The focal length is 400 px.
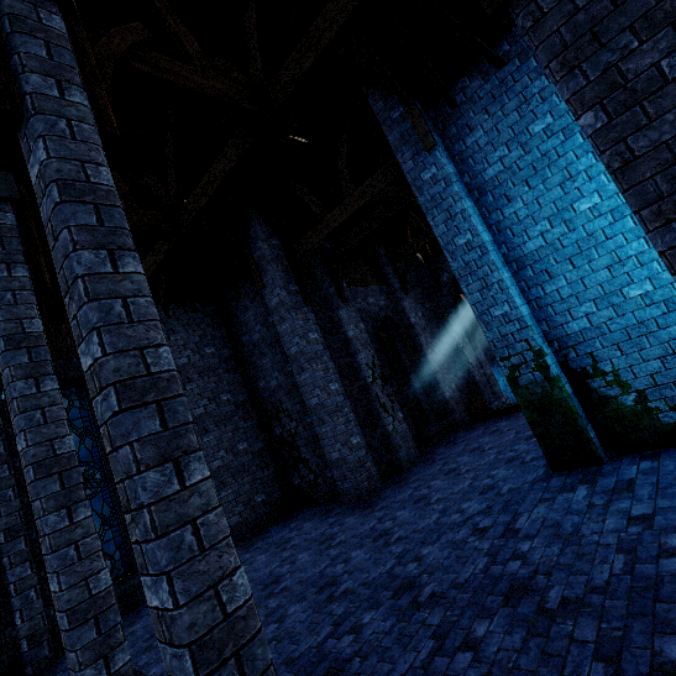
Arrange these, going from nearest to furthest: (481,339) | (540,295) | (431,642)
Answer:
(431,642), (540,295), (481,339)

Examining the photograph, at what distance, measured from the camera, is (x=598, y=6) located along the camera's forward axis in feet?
10.8

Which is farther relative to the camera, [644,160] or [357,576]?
[357,576]

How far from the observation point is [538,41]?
3.58 m

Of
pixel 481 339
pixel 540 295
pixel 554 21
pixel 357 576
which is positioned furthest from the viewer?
pixel 481 339

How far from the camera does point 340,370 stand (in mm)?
11555

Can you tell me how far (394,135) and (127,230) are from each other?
21.7 feet

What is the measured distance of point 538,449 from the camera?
344 inches

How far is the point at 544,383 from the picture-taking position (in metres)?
7.00

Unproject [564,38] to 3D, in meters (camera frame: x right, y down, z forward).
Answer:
(1.97, -2.61, 3.46)

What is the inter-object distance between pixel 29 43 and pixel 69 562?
5144 millimetres

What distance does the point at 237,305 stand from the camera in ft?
41.3

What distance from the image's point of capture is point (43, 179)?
2.88 m

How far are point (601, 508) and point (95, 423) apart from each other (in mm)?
10377

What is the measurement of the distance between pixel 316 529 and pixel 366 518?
137cm

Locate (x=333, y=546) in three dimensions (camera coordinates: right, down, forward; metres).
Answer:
(-0.11, 4.01, 7.76)

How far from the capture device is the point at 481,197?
294 inches

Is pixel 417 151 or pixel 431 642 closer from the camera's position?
pixel 431 642

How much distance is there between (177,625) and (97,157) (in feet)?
11.3

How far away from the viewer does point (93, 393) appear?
2749mm

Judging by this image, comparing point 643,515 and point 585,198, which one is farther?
point 585,198

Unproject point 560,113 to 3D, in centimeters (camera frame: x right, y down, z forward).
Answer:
(361, -367, 650)

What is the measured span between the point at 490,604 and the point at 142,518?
3716 mm
